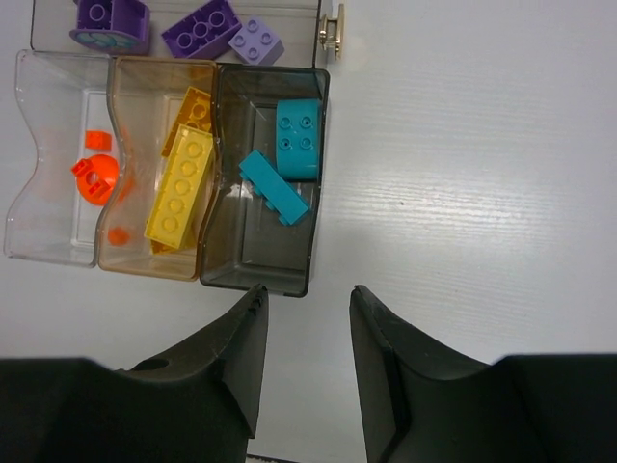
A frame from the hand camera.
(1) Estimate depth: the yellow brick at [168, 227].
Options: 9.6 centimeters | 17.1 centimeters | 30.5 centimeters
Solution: 30.5 centimeters
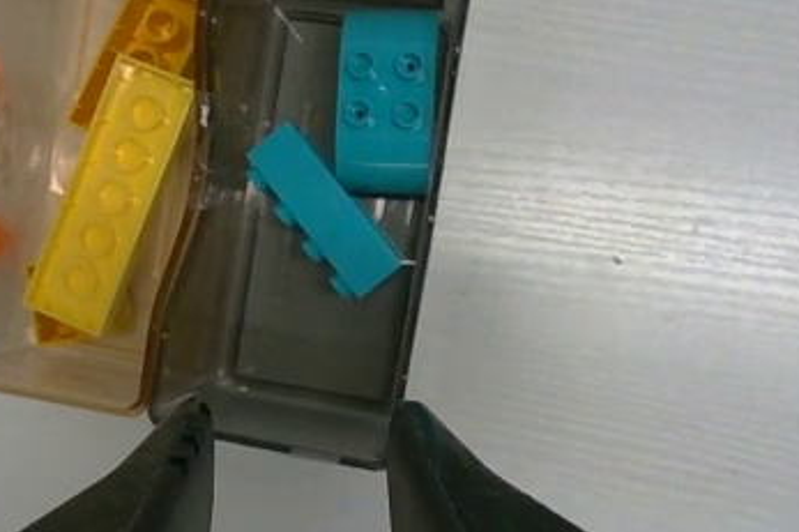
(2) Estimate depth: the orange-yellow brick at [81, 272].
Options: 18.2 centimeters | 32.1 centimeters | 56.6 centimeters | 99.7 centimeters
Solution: 32.1 centimeters
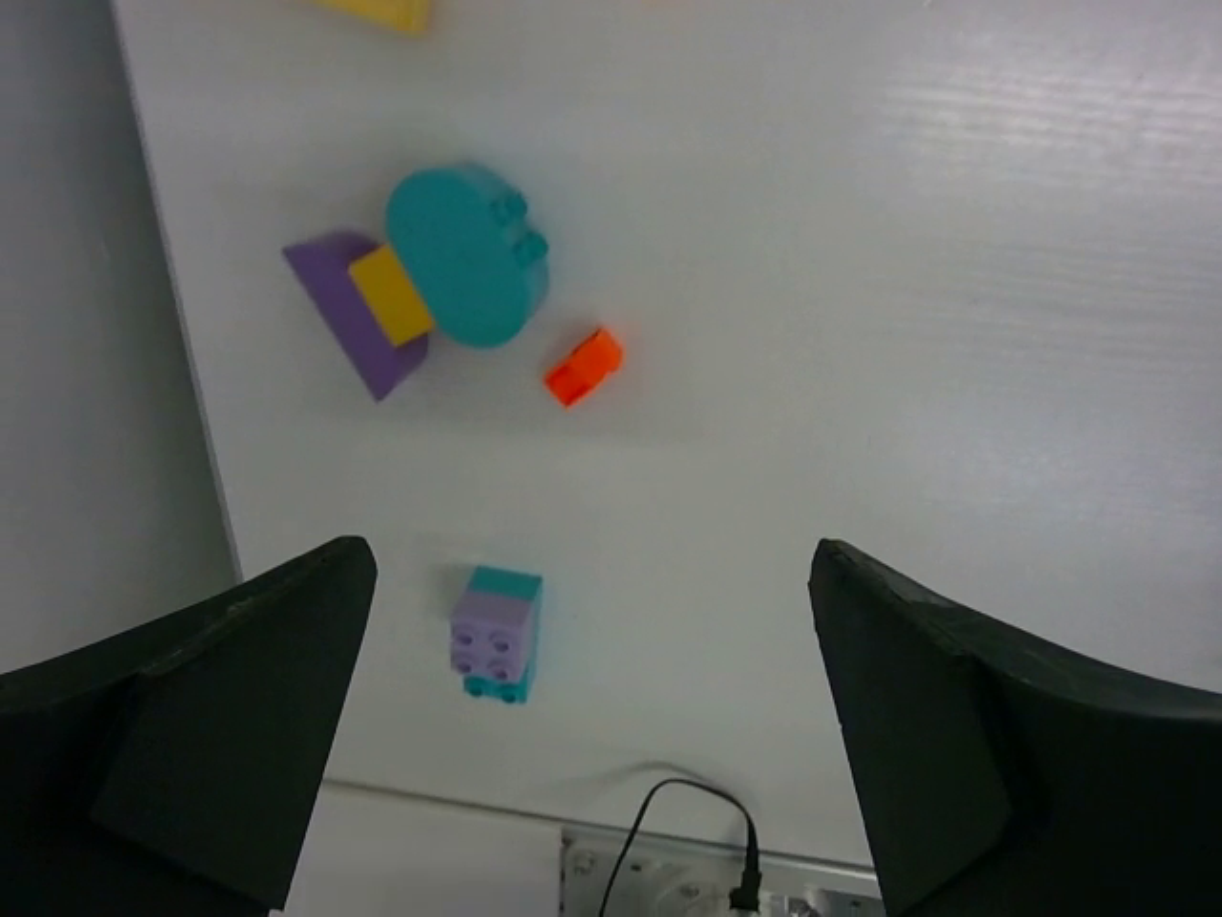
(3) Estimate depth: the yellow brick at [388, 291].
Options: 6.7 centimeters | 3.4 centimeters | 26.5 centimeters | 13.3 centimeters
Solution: 26.5 centimeters
